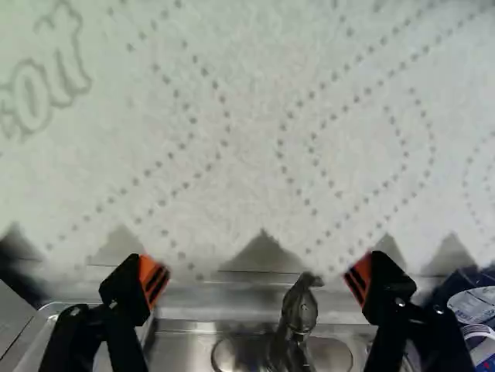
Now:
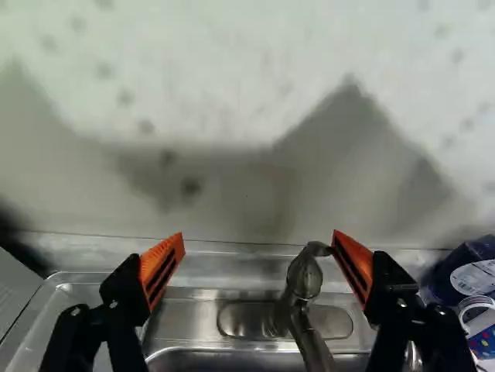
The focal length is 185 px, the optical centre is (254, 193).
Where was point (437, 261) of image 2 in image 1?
[433, 289]
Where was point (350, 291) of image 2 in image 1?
[349, 322]
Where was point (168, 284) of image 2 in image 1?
[161, 315]
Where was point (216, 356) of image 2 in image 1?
out of view
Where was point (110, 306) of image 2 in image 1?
on the gripper
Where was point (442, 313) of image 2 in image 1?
on the gripper
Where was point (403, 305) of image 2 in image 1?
on the gripper
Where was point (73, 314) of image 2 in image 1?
on the gripper
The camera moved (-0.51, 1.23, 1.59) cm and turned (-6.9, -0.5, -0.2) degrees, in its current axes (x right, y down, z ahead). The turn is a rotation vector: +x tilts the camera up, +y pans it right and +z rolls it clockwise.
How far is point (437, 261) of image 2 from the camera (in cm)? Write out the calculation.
Match in image 1: (433, 289)
Lens distortion: too large to triangulate
Estimated depth ~ 37.9 cm
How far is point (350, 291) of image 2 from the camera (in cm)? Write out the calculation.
Match in image 1: (349, 322)
Lens distortion: small
Without the rotation = (349, 322) rotated by (6.9, 0.5, 0.2) degrees = (344, 292)
Parallax in x = 344 - 350 = -6 px, too small to triangulate
Estimated depth ~ 41.1 cm
